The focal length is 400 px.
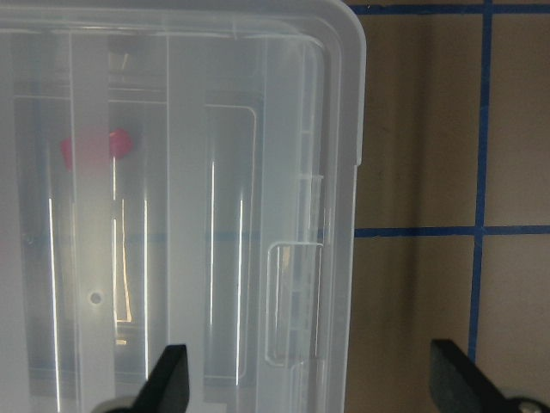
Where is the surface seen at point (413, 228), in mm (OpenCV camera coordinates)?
(154, 25, 449)

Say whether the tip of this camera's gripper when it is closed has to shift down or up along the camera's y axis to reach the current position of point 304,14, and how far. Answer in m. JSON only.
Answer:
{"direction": "up", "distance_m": 0.172}

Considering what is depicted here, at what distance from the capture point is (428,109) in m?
0.433

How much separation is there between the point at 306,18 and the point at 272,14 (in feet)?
0.068

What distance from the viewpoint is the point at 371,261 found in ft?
1.484

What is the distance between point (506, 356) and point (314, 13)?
44.9 cm

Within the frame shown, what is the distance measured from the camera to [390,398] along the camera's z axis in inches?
18.62

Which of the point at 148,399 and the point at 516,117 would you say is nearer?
the point at 148,399

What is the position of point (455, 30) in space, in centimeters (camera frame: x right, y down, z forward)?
(19.1, -18.7, 42.4)

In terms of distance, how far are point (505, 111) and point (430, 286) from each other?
0.210 m

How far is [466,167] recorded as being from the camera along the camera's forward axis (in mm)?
442

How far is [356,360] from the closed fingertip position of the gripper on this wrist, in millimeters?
339

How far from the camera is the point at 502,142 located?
0.440 meters

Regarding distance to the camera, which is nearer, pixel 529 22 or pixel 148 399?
pixel 148 399

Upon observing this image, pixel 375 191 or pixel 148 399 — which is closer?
pixel 148 399

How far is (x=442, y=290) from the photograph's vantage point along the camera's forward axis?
45.9 centimetres

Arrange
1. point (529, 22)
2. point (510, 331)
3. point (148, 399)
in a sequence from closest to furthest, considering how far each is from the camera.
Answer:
1. point (148, 399)
2. point (529, 22)
3. point (510, 331)

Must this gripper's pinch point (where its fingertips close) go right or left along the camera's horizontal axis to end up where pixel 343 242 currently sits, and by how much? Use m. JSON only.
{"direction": "right", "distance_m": 0.030}

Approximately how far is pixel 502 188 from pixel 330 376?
313 millimetres

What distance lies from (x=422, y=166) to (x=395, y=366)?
235mm

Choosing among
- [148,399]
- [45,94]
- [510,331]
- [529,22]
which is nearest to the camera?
[148,399]

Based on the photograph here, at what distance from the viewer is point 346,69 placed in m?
0.241

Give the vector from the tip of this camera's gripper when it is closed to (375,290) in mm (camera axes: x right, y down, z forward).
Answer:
(101, 38, 297)

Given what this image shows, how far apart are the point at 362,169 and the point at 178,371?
0.346 meters

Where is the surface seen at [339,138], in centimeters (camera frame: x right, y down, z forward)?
(3.8, -4.2, 24.6)

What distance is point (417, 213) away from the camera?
447mm

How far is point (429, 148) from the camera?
43.9 cm
